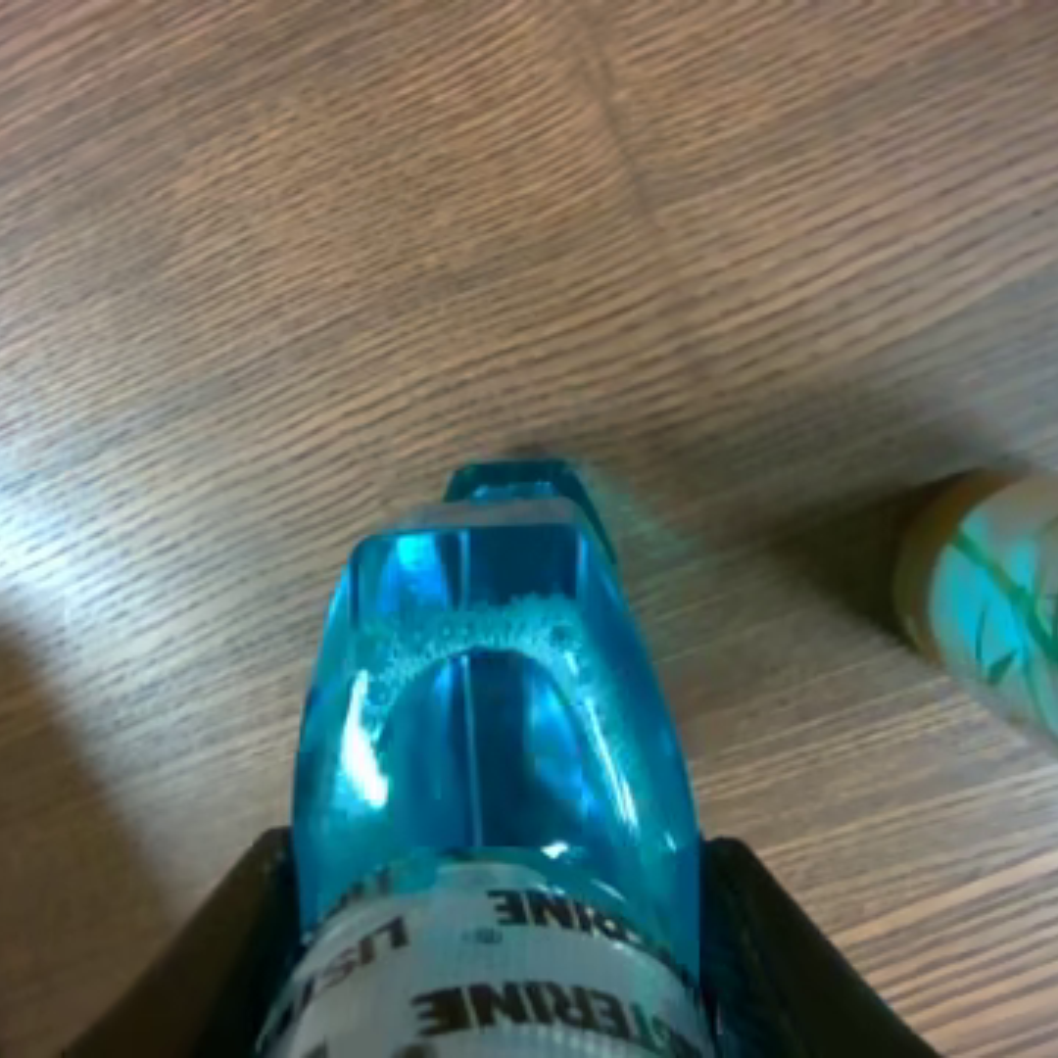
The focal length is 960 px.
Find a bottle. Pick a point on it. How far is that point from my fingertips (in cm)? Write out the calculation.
Where the fingertips would meet: at (523, 876), depth ≈ 9.5 cm
Bottle: at (492, 789), depth ≈ 7.7 cm
Forward = object depth − fingertip depth = 7.7 − 9.5 = -1.8 cm
Right of the fingertips ≈ -0.3 cm
Down from the fingertips ≈ -1.4 cm
Straight-line distance = √(forward² + right² + down²) = √((-1.8)² + (-0.3)² + (-1.4)²) = 2.3 cm
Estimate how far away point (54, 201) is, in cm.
20.8
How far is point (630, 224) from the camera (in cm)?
20.1
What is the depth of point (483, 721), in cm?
7.8
